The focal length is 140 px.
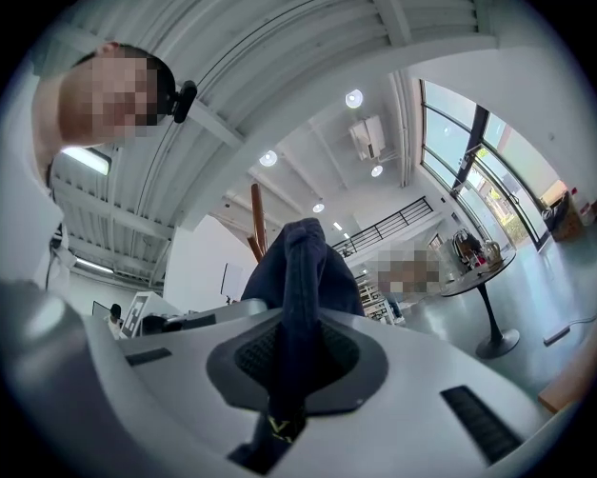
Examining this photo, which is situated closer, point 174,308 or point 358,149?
point 174,308

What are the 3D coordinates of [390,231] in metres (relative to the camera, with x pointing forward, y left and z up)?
(5.160, -3.677, 0.281)

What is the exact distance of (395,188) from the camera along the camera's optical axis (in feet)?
17.41

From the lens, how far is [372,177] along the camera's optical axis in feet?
18.44

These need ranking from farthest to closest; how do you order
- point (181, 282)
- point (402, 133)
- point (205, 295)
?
point (402, 133)
point (205, 295)
point (181, 282)

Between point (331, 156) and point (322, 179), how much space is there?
1.14 metres

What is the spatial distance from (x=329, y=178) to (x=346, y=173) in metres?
0.72

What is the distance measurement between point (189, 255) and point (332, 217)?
606.1 centimetres

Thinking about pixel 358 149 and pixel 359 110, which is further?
pixel 358 149

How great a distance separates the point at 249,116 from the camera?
1.10 meters

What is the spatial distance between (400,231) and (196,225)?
241.69 inches

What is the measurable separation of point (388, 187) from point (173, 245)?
7.20 metres

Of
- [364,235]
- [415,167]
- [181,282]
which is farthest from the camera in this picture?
[364,235]

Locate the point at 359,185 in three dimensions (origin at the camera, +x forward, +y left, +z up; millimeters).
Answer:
(6083, -2795, 2467)

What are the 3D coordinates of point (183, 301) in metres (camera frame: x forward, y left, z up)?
(1.408, 1.411, -0.768)

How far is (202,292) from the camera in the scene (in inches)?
69.55

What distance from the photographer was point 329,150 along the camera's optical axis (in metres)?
4.61

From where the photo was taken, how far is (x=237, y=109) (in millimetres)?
1006

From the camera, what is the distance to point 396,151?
4251mm

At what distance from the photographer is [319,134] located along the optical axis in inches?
163.76

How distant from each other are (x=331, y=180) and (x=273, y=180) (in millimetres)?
2502

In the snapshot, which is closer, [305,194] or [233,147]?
[233,147]

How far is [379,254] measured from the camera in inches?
206.44
